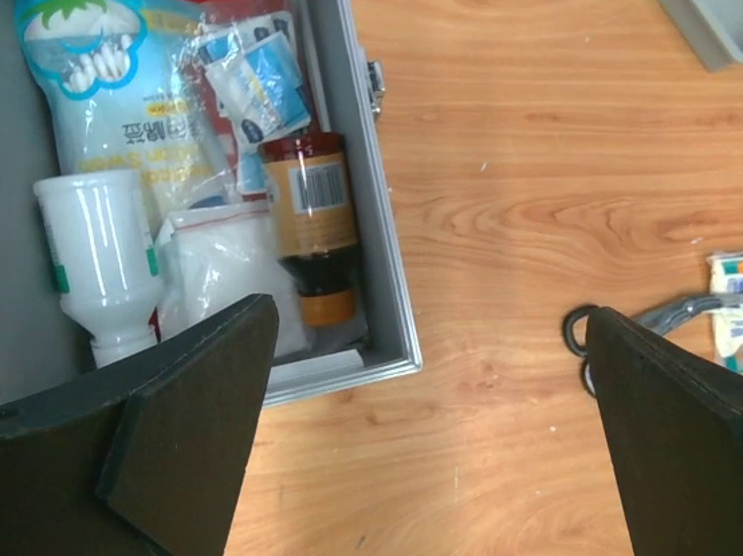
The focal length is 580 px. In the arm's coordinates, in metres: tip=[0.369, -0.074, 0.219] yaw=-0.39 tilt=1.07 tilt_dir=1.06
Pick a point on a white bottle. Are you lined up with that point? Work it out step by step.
White bottle: at (106, 271)
Spot straight below the gripper: (360, 329)
Offset right in the picture ≈ -0.121 m
Offset up in the picture ≈ 0.023 m
Picture right, in the arm's axes = (cos(yaw), sin(yaw)) = (cos(-0.39), sin(-0.39)) = (0.925, -0.380)
Picture up, in the arm's axes = (-sin(yaw), cos(yaw)) = (0.380, 0.925)
Move = offset right × picture right + offset up × picture up = -0.121 × (0.925, -0.380) + 0.023 × (0.380, 0.925) = (-0.103, 0.067) m
Target = tip + move = (0.369, -0.074) + (-0.103, 0.067) = (0.266, -0.007) m
Length of the move = √((-0.103)² + 0.067²) = 0.123 m
Lined up (within 0.02 m)? 0.123 ≥ 0.02, so no
